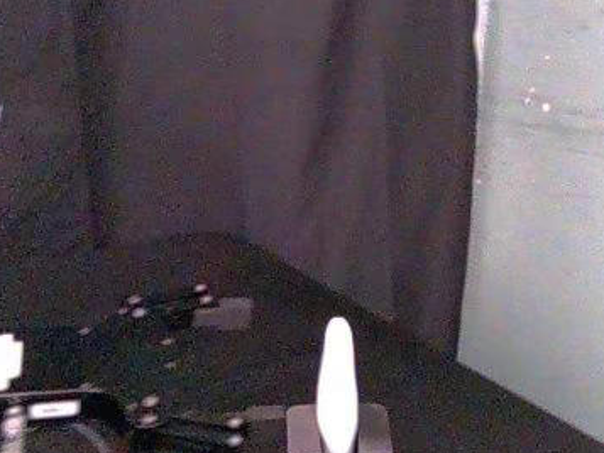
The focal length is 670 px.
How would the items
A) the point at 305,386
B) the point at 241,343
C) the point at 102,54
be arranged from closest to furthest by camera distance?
the point at 305,386 → the point at 241,343 → the point at 102,54

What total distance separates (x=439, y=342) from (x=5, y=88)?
65.7 centimetres

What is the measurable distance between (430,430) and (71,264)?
0.46 metres

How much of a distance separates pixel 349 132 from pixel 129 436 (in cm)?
61.6

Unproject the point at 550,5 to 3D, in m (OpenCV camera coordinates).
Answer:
(0.297, -0.264, 0.780)

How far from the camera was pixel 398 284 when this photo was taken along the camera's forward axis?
3.137 ft

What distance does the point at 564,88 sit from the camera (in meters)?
0.79

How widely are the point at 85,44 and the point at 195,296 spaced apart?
17.23 inches

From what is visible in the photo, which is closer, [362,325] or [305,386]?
[305,386]

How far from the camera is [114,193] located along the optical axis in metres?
0.81

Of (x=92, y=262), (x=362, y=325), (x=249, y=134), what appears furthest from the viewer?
(x=249, y=134)

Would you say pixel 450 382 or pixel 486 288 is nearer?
pixel 450 382

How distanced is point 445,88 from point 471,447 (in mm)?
502

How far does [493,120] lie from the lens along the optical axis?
881 millimetres

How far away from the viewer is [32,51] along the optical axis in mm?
690

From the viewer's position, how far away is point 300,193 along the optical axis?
898 mm

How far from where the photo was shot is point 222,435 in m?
0.33

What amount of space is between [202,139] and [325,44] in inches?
7.73

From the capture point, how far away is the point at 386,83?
0.87 m

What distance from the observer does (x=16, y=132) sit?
0.71 meters

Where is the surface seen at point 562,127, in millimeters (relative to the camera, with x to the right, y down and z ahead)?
(314, -120, 801)

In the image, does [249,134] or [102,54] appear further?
[249,134]

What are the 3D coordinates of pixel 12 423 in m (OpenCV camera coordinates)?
(-0.135, 0.092, 0.315)
